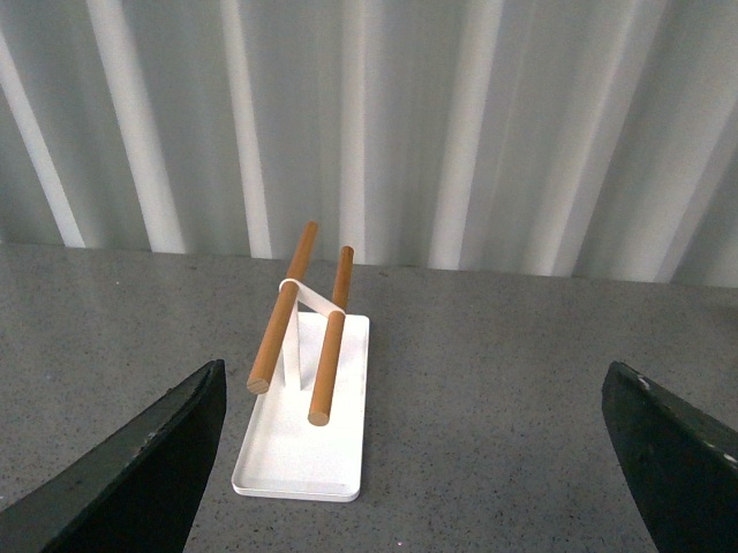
The camera sees the spot at (219, 47) at a depth of 21.8 inches.
From the spot at (257, 507) to the spot at (100, 533) it is 13.5 inches.
Ranking the spot at (257, 507) and the spot at (499, 169) by depth, the farther comes out as the spot at (499, 169).
